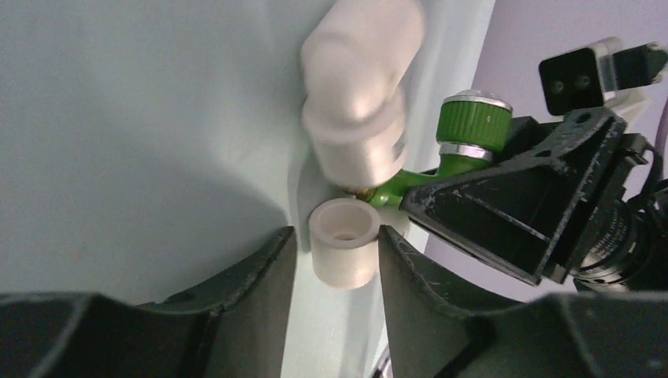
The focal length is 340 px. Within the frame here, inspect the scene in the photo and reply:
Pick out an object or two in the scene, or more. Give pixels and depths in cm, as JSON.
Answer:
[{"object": "short white fitting", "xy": [343, 256], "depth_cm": 14.7}]

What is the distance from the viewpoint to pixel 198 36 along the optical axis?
7.7cm

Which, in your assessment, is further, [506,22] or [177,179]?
[506,22]

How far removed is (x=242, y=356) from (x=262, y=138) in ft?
0.22

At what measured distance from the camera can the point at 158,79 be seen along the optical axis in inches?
2.85

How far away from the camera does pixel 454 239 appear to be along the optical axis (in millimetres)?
172

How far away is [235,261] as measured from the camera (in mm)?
119

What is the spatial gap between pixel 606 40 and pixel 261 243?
9.32 inches

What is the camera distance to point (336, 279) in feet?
0.52

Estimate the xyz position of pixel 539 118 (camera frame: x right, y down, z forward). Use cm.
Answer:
(29.3, -10.3, 48.6)

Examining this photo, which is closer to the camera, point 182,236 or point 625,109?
point 182,236

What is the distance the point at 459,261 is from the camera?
0.65 meters

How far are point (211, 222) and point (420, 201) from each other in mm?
102

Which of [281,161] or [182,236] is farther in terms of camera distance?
[281,161]

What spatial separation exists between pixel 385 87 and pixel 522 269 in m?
0.12

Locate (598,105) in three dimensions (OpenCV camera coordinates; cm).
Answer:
(16.6, -5.3, 21.3)

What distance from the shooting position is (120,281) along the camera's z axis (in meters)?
0.08

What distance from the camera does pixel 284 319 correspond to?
118 mm
